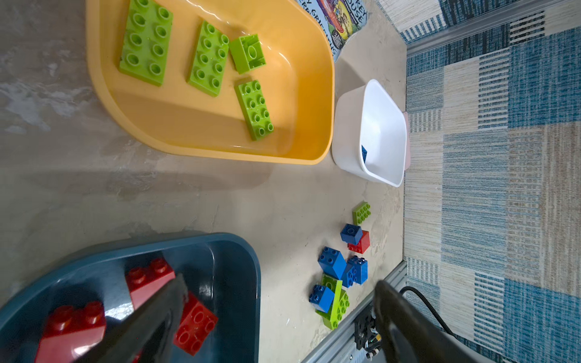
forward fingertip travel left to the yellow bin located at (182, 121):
5.4 in.
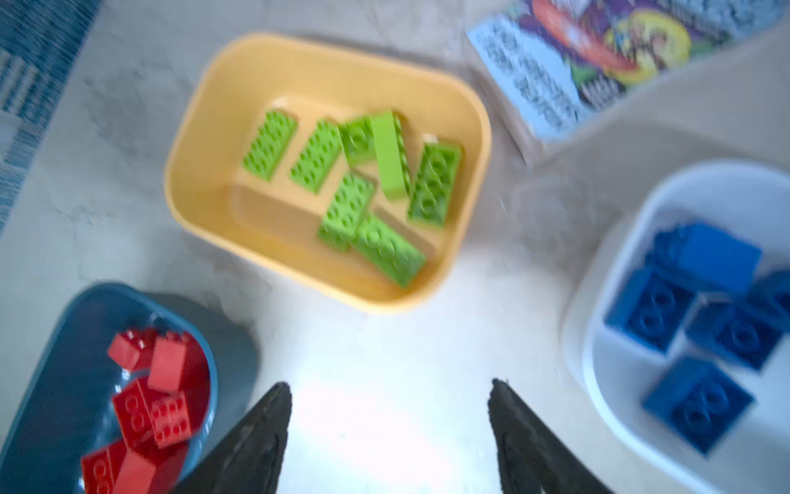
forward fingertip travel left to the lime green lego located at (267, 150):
8.9 in.
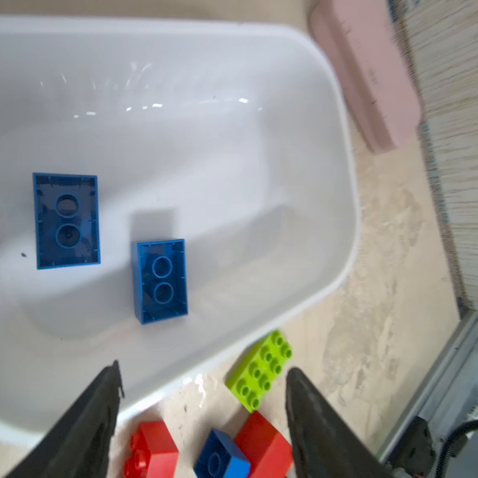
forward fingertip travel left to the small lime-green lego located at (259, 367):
3.7 in.
